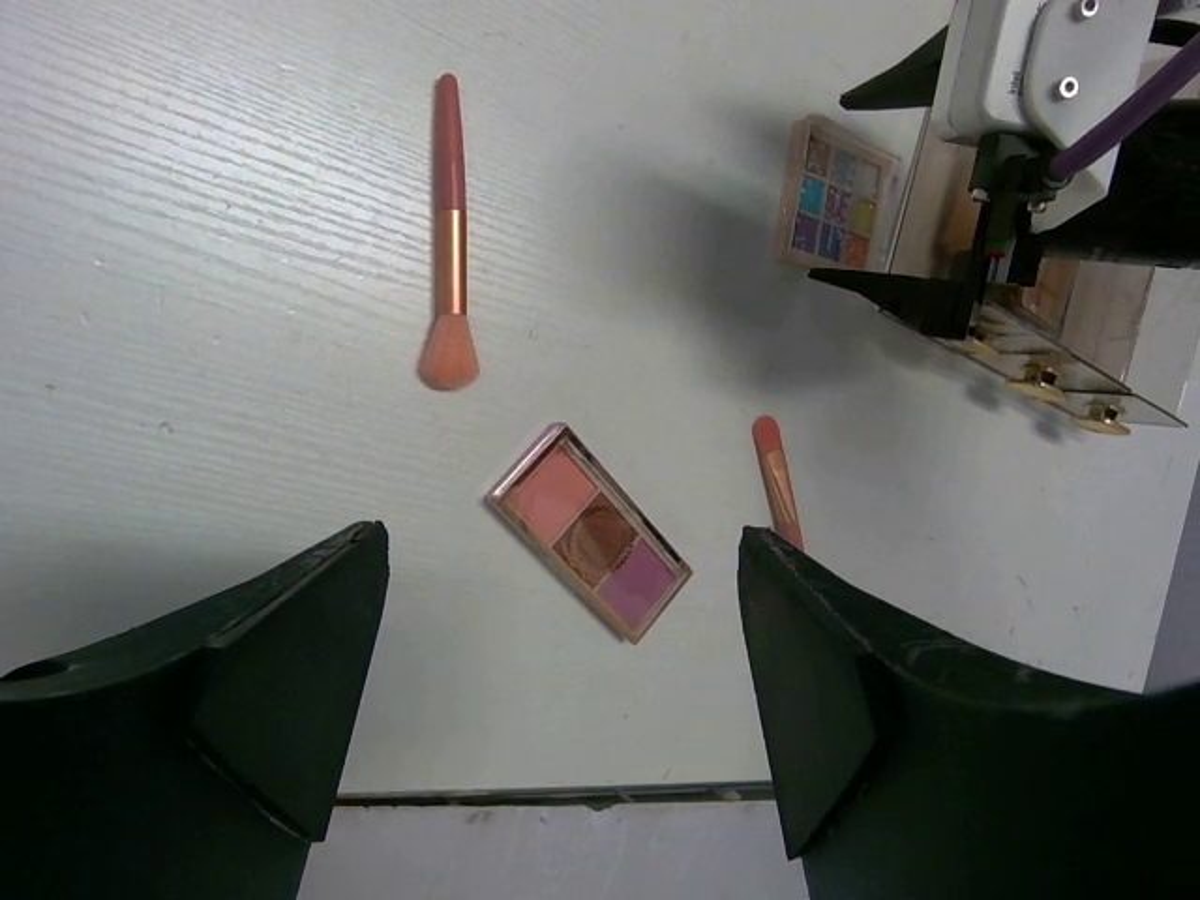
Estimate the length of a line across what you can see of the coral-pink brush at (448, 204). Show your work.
Real size ≈ 12.0 cm
Endpoints: (448, 74), (448, 390)
Size in the image = 390 - 74 = 316 px
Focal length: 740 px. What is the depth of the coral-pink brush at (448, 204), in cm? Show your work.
Distance from the camera = focal length * real size / size in the image = 740 * 12.0 / 316 = 28.1 cm
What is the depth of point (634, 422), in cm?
34.3
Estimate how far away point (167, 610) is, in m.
0.257
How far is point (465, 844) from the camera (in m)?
0.323
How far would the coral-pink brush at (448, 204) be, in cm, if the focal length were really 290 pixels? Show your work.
Distance from the camera = focal length * real size / size in the image = 290 * 12.0 / 316 = 11.0 cm
